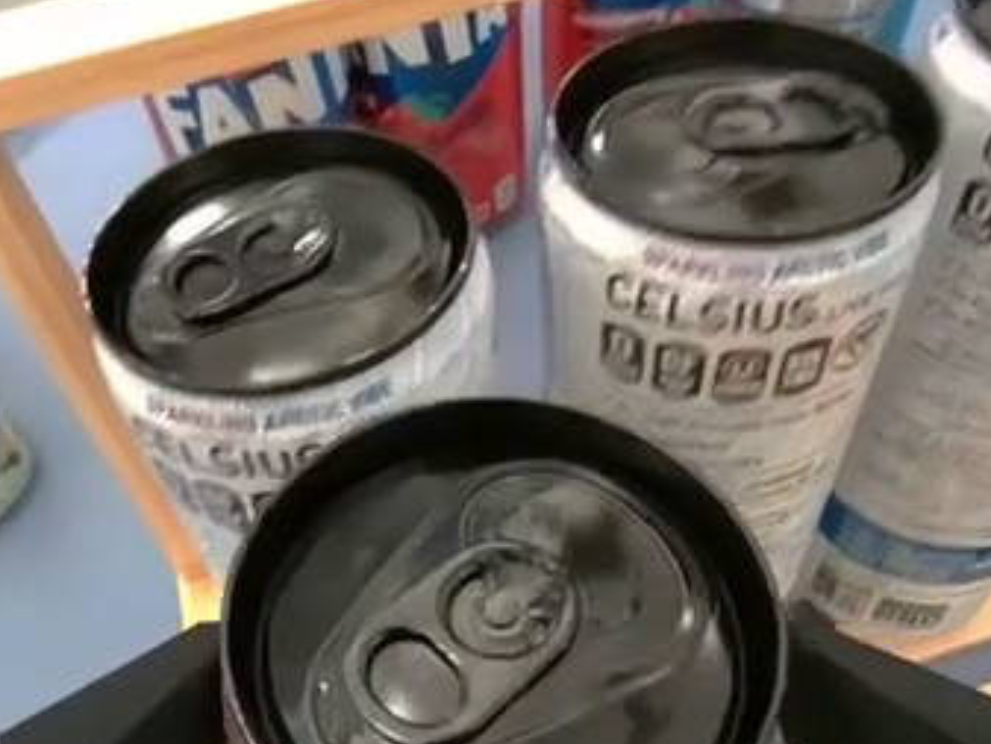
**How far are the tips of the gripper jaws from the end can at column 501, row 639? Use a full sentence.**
The gap from the gripper tips to the end can at column 501, row 639 is around 0.02 m.

